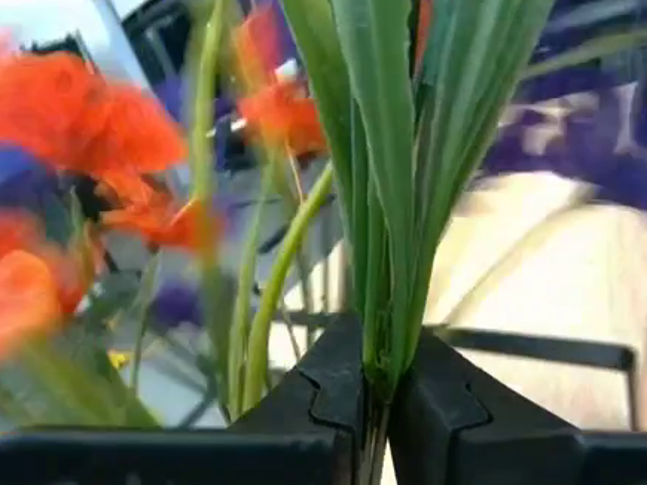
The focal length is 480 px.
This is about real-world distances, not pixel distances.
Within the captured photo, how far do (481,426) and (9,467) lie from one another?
49 mm

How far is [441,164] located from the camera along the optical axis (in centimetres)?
7.6

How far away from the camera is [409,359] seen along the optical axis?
80 mm

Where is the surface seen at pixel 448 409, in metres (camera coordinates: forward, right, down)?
(0.063, 0.016, 0.022)

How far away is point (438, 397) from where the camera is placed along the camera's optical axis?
67 millimetres

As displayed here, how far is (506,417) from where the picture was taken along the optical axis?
0.060 metres

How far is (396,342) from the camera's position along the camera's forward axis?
0.084m

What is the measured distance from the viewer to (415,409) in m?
0.073

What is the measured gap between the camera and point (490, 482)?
0.049m

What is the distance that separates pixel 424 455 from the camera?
70mm

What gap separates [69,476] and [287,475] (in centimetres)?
1.7

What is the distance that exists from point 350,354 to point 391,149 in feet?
0.112

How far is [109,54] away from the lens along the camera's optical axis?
11.855ft

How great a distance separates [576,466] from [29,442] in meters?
0.040

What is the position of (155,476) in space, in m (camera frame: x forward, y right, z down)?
(0.035, -0.013, 0.018)

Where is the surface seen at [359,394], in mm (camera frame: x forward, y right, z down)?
(68, 5, 22)
